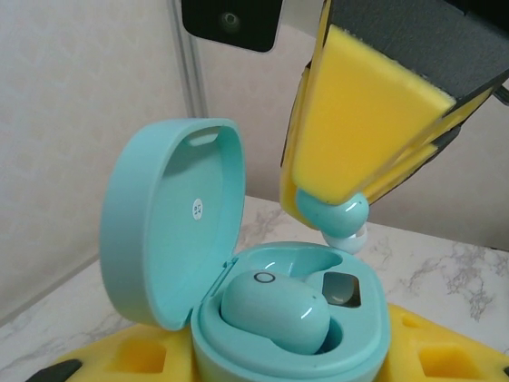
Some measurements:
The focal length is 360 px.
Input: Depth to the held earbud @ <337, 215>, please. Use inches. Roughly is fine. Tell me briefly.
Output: The held earbud @ <337, 215> is at a depth of 4 in.
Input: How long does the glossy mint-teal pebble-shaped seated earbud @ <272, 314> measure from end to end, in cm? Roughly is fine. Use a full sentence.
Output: Judging from the image, the glossy mint-teal pebble-shaped seated earbud @ <272, 314> is about 2 cm long.
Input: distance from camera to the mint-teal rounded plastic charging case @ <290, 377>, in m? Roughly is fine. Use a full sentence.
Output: From the lens, the mint-teal rounded plastic charging case @ <290, 377> is about 0.05 m away.
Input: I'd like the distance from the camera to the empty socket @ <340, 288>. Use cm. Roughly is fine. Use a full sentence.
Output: The z-distance from the camera to the empty socket @ <340, 288> is 8 cm.
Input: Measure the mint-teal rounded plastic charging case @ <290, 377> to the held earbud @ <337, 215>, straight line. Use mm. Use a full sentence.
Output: The direct distance between the mint-teal rounded plastic charging case @ <290, 377> and the held earbud @ <337, 215> works out to 46 mm.
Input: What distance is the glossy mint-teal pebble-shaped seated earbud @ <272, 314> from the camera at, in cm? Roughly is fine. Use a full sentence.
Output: The glossy mint-teal pebble-shaped seated earbud @ <272, 314> lies at roughly 6 cm from the camera.
